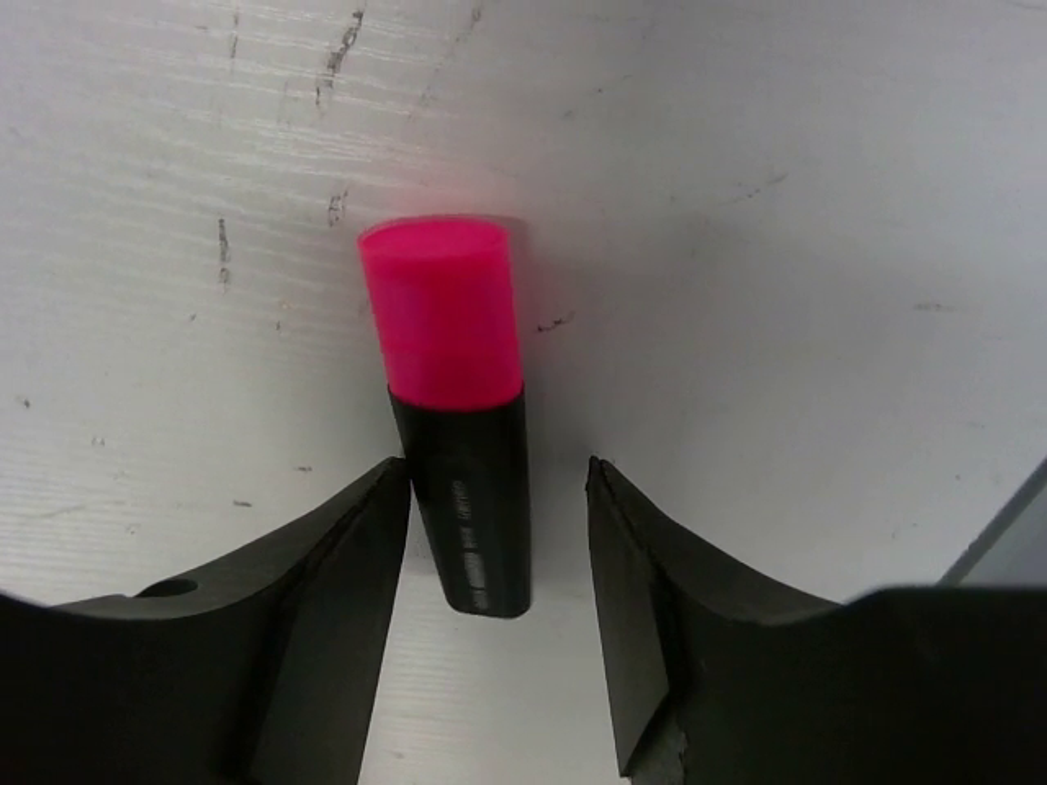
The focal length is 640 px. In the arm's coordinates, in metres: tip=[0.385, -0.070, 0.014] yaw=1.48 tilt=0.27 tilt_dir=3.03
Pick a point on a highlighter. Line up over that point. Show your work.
Highlighter: pixel (437, 273)
Going straight down, the gripper lands at: (496, 473)
Gap right in the picture ≈ -0.008 m
Gap up in the picture ≈ 0.056 m
Picture right, in the arm's axes = (cos(yaw), sin(yaw)) = (cos(1.48), sin(1.48)) = (0.091, 0.996)
Picture up, in the arm's axes = (-sin(yaw), cos(yaw)) = (-0.996, 0.091)
Move = gap right × picture right + gap up × picture up = -0.008 × (0.091, 0.996) + 0.056 × (-0.996, 0.091) = (-0.057, -0.003) m
New position = tip + move = (0.385, -0.070) + (-0.057, -0.003) = (0.328, -0.073) m
Length of the move = √((-0.057)² + (-0.003)²) = 0.057 m
Already lined up (within 0.02 m)? 0.057 ≥ 0.02, so no
